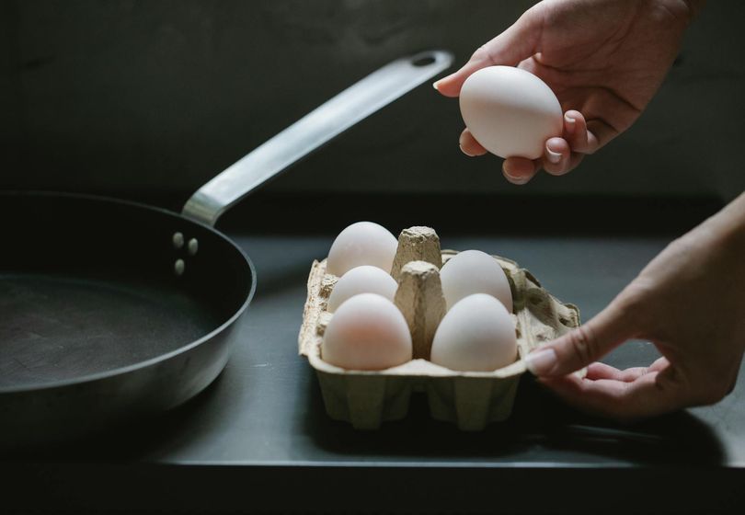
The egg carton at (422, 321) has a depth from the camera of 65.0 cm.
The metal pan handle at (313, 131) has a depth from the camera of 80.9 cm.
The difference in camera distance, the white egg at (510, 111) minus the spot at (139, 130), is -24.9 cm.
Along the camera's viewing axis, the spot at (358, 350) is 62.2 cm out.
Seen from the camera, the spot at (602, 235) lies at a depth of 90.4 cm.
